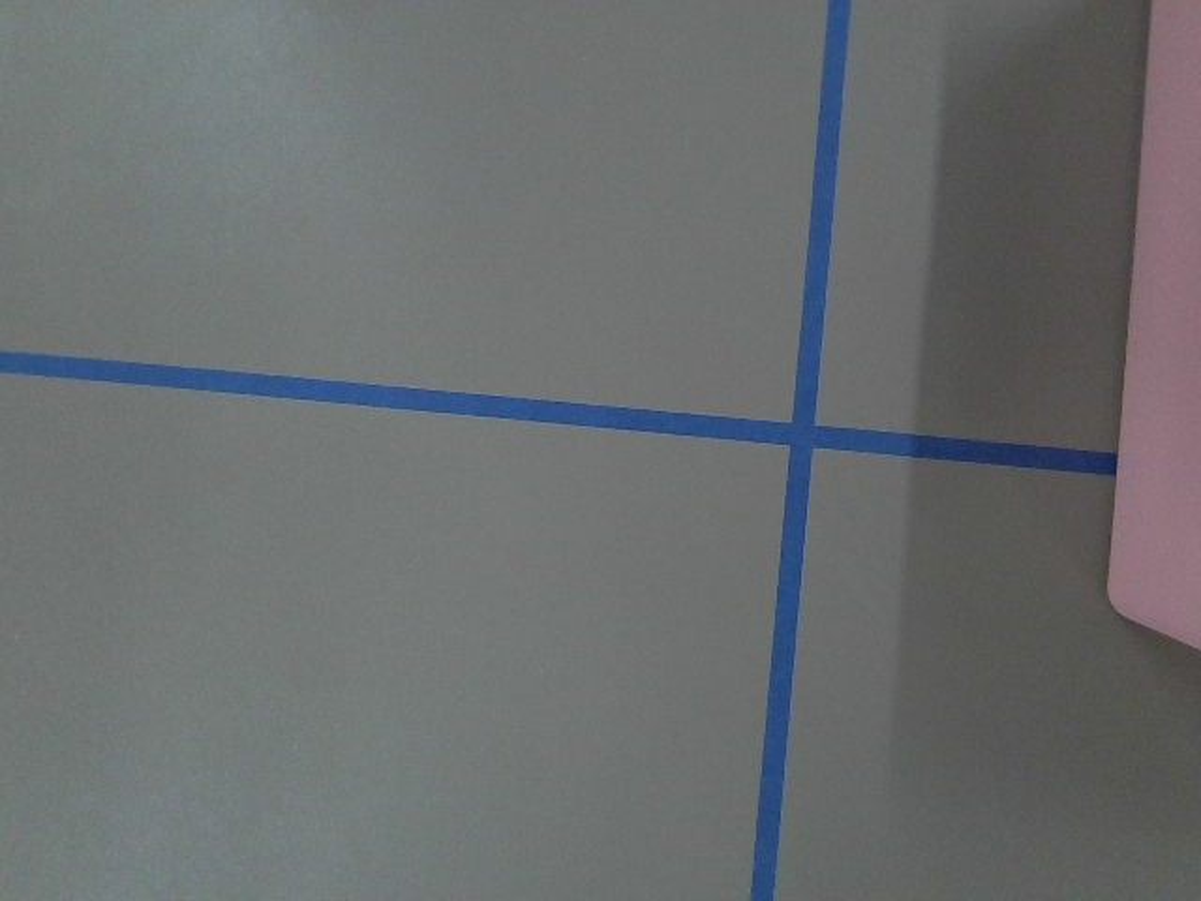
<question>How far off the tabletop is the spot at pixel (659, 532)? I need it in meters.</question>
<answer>0.000 metres</answer>
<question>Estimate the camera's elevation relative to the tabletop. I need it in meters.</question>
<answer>0.386 metres</answer>
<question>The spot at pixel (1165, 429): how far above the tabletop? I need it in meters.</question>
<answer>0.041 metres</answer>
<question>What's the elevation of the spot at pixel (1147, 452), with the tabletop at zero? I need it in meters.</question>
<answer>0.030 metres</answer>
